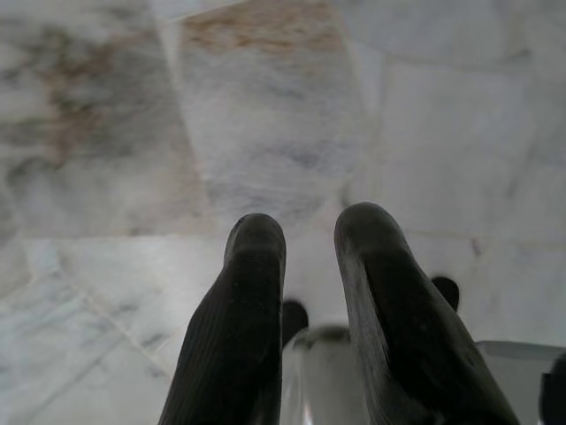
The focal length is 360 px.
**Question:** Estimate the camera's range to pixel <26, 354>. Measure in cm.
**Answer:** 60.4

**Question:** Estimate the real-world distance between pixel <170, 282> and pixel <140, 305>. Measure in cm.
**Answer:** 6.6

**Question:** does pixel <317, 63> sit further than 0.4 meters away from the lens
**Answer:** Yes

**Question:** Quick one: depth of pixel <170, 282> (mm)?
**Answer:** 620

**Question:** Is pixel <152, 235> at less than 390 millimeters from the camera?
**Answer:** No

